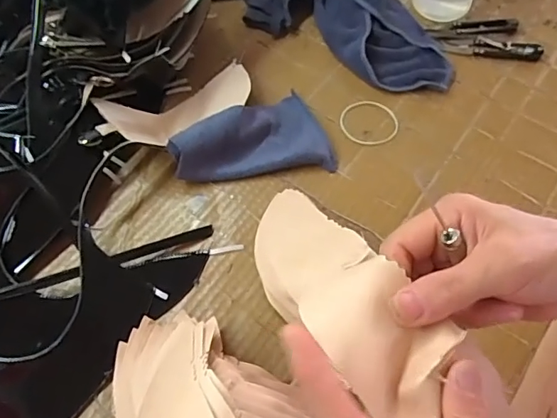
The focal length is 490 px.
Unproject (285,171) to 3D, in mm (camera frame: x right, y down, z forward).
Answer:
(7, -35, 459)

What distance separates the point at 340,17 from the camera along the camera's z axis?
1.743 ft

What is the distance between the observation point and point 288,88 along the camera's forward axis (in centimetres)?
50.6

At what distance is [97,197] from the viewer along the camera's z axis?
1.482 feet

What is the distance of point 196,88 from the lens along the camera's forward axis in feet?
1.69

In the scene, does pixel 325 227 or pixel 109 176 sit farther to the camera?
pixel 109 176

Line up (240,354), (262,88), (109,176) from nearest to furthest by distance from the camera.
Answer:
1. (240,354)
2. (109,176)
3. (262,88)

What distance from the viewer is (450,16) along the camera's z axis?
55.5 centimetres

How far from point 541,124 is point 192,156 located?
336 mm

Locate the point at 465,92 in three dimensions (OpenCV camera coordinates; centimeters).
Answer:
(19.0, -11.8, 50.2)

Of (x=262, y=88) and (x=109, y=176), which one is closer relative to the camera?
(x=109, y=176)

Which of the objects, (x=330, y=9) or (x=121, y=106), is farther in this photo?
(x=330, y=9)

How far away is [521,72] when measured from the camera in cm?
51.0

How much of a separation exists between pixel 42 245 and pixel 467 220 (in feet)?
1.09

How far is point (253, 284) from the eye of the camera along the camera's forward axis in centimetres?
40.8

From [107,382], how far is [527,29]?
0.54 m

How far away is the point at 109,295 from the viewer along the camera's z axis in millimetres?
393

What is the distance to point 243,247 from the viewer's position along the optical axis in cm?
42.4

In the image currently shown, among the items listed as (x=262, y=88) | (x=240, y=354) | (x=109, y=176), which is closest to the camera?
(x=240, y=354)

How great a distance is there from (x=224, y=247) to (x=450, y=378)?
0.24 meters

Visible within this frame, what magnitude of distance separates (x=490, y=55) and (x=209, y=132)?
31.3 cm

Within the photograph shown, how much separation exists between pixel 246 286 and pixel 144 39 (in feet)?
0.78

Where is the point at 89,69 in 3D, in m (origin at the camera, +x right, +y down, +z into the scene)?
(-0.170, -0.126, 0.445)
